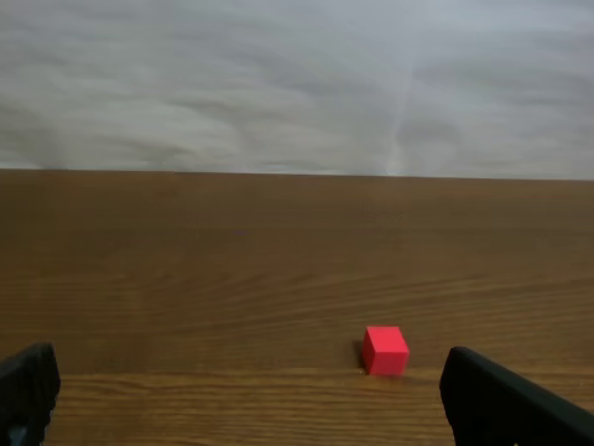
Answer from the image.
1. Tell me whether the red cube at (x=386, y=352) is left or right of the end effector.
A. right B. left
A
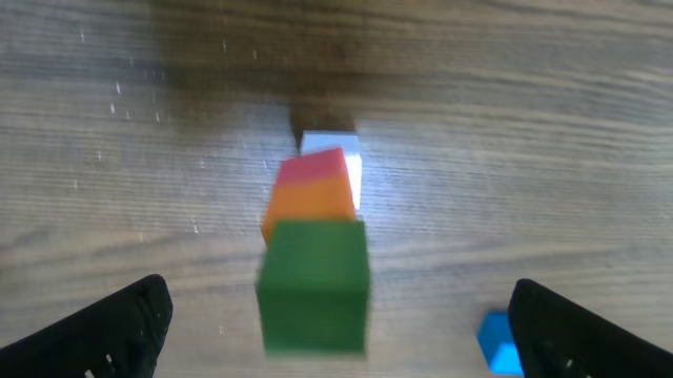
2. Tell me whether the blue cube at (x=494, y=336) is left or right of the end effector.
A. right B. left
A
